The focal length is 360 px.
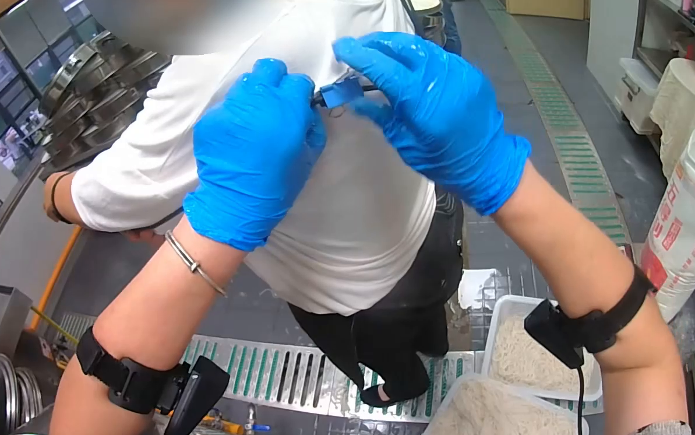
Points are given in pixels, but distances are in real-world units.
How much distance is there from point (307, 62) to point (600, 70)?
2.57 meters

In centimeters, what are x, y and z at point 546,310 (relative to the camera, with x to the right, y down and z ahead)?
(17.5, 7.9, 27.1)

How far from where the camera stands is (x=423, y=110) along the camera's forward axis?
197 millimetres

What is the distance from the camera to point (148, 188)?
0.28m

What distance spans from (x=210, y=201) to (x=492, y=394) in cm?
116.5

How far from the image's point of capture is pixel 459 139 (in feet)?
0.68

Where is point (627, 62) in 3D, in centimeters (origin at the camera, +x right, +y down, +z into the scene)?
(163.2, -92.9, 146.3)

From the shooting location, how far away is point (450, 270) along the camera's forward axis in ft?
1.86

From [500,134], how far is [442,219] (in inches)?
12.55

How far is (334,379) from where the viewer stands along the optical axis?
4.531 feet

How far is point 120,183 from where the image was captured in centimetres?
28.8

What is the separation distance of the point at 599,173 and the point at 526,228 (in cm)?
196.1

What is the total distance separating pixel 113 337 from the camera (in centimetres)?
18.4

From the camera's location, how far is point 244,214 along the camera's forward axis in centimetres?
21.0

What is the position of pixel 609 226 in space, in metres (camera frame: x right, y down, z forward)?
(1.347, 0.023, 1.484)

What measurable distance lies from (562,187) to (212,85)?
2023 millimetres

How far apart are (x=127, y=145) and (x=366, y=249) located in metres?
0.30

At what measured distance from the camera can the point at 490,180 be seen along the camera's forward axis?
22.4 centimetres
